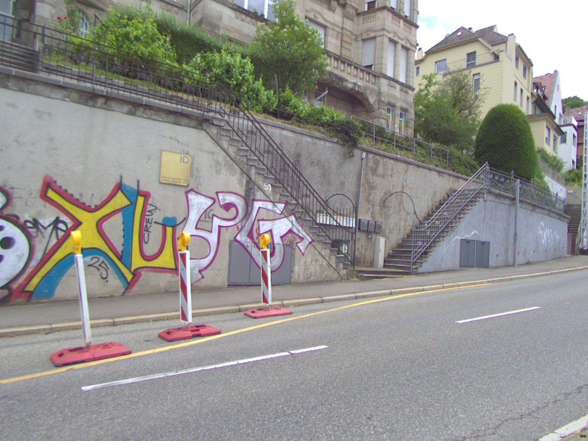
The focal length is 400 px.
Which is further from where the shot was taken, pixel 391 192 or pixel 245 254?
pixel 391 192

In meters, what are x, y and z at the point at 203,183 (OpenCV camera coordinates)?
(-2.20, -0.87, 9.60)

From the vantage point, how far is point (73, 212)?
7.92 metres

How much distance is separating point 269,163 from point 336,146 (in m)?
4.10

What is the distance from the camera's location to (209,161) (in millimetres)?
9659

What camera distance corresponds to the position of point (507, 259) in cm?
1949

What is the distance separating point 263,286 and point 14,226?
193 inches

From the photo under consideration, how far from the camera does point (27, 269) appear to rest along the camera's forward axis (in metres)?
7.45

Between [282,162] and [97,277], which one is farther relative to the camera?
[282,162]

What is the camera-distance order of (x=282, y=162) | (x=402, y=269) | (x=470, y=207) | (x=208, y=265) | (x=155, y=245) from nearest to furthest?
(x=155, y=245) < (x=208, y=265) < (x=282, y=162) < (x=402, y=269) < (x=470, y=207)

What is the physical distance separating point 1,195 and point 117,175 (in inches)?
84.3

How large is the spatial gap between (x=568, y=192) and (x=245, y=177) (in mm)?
35438

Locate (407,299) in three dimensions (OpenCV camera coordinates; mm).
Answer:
(2638, 1773, 9568)

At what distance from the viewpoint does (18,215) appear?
7.36 metres

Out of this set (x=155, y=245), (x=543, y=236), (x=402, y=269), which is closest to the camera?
(x=155, y=245)

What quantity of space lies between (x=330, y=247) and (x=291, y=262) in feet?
5.19

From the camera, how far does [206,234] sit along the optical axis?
9.65 m

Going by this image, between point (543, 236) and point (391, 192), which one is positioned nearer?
point (391, 192)

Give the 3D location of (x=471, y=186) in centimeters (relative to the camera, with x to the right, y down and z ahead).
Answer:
(758, -143, 1789)

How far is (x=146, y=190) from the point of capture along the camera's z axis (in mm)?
8805

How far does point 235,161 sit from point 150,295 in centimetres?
379

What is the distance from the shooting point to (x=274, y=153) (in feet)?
41.2

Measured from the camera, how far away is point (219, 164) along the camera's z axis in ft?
32.3
